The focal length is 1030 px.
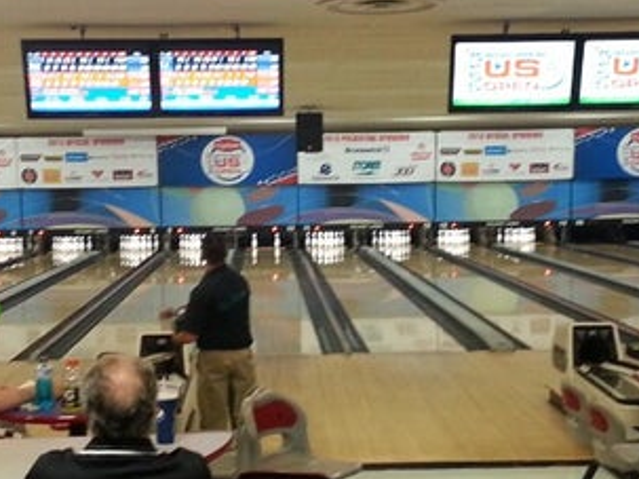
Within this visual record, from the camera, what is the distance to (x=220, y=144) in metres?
15.5

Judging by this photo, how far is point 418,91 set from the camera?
11119 mm

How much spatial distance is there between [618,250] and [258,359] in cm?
985

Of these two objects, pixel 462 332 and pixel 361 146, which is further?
pixel 361 146

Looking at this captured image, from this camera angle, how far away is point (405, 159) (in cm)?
1549

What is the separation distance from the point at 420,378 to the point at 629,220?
1073cm

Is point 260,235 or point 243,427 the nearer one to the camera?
point 243,427

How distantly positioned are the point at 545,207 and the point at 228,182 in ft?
16.0

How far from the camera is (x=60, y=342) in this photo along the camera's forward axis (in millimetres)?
8070

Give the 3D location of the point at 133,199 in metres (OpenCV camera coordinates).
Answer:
(-2.80, -0.60, 15.58)

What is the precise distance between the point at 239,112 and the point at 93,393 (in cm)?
381

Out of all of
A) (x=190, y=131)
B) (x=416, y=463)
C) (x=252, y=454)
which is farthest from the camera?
(x=190, y=131)

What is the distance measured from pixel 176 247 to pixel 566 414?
37.8 feet

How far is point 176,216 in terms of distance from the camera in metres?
15.7

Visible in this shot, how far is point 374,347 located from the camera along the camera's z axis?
25.1ft

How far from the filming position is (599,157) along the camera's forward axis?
15.9 metres

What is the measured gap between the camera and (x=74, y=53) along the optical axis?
5.41 m

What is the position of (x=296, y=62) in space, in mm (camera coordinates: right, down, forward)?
(-190, -1452, 8456)

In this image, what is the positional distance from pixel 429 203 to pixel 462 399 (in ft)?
33.6

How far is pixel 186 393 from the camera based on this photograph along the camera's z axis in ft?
16.0

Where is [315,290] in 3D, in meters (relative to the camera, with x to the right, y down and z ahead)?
(-0.05, 0.55, 11.21)

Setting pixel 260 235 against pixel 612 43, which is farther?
pixel 260 235

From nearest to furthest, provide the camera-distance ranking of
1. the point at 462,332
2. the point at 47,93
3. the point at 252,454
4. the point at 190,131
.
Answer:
the point at 252,454 < the point at 47,93 < the point at 462,332 < the point at 190,131
